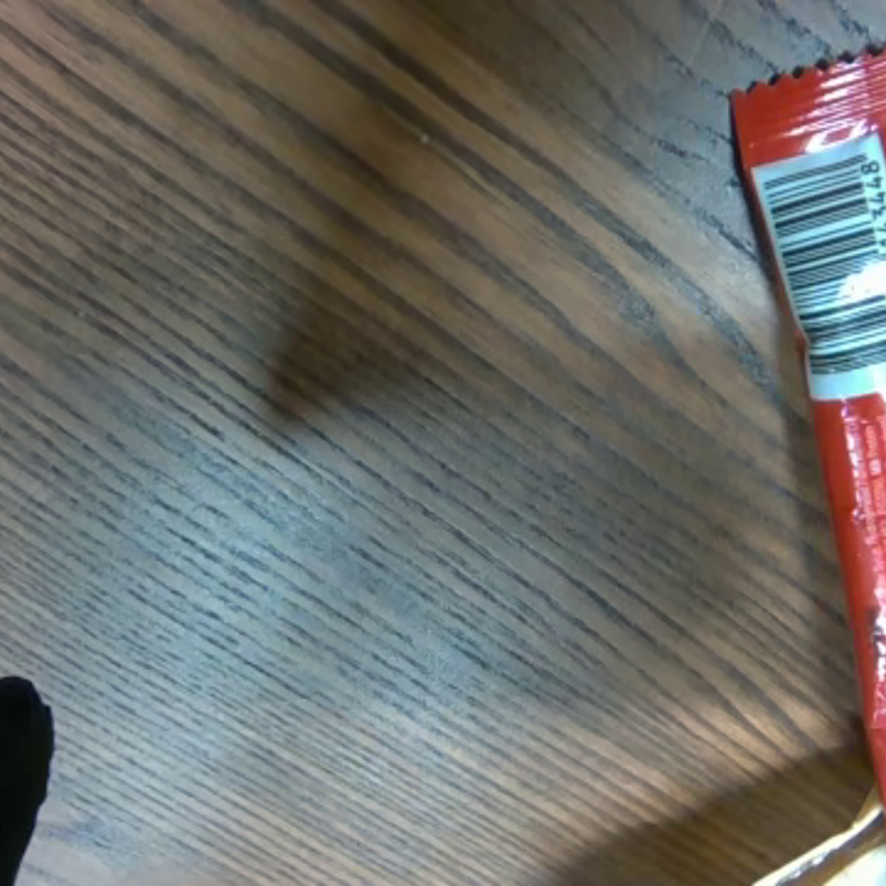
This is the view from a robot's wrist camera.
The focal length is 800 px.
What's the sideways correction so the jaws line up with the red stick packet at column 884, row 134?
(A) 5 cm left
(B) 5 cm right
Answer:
B
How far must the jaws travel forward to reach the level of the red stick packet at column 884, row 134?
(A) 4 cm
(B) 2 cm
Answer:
A
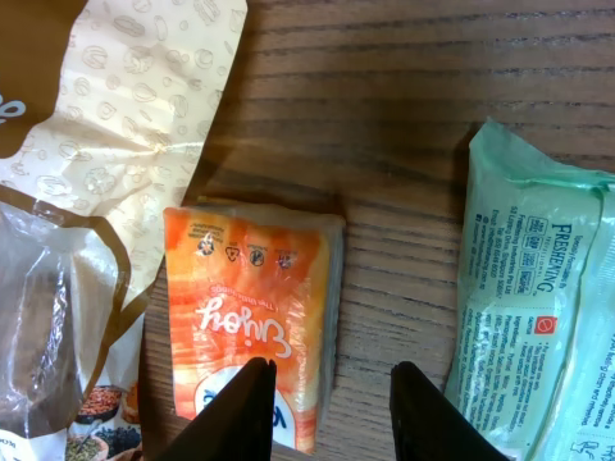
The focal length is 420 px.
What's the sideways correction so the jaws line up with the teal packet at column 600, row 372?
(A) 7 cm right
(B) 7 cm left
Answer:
A
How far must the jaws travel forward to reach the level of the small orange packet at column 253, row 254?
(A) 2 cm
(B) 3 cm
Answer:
B
